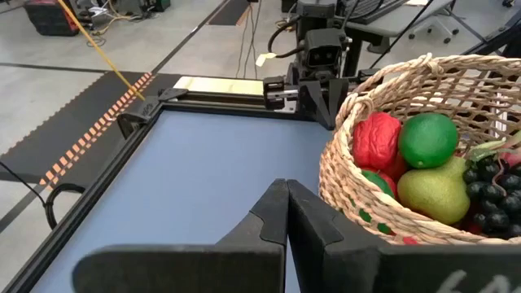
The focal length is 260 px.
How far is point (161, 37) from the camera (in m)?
3.438
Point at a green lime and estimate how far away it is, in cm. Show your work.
Location: (427, 139)
Edge pixels: (428, 113), (428, 167)
Size in the image = 167 - 113 = 54 px
Actual size ≈ 7.3 cm
Depth = focal length · actual size / size in the image = 260 · 7.3 / 54 = 35.1 cm
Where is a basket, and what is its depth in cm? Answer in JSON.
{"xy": [445, 85], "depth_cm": 38.4}
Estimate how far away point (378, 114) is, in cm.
39.0
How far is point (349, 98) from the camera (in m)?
0.345
